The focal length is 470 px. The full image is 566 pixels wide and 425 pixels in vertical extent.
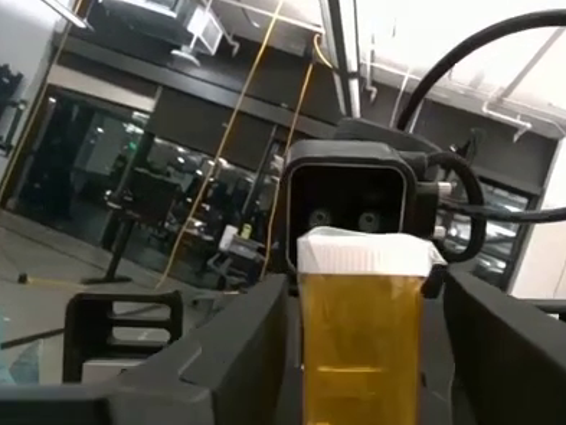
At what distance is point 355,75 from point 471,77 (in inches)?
51.53

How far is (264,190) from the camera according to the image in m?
5.00

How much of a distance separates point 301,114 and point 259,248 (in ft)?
5.19

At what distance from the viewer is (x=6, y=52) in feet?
15.70

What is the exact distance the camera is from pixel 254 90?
5245 millimetres

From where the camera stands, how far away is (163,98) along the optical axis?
5358 mm

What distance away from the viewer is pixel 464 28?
3.55m

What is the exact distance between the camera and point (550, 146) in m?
5.03

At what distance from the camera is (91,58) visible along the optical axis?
548.0cm

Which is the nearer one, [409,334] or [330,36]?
[409,334]

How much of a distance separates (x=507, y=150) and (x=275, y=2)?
2.99 m

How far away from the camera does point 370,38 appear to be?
13.332 ft

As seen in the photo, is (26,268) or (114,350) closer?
(114,350)

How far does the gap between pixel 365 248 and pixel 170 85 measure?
5.60 meters

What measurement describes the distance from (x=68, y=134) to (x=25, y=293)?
229.9cm

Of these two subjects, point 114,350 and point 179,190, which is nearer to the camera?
point 114,350

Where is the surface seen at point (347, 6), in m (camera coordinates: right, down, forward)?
(0.408, -1.285, 2.876)

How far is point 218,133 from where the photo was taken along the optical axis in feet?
17.15

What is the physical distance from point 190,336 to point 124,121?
5.68m

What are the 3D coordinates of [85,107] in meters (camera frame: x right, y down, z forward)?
(-2.215, -1.188, 5.445)

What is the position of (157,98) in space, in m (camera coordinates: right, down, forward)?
(-1.395, -1.279, 5.366)

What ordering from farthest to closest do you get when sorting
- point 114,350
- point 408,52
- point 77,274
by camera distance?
point 77,274, point 408,52, point 114,350

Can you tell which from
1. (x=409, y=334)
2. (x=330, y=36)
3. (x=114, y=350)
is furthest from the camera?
(x=330, y=36)
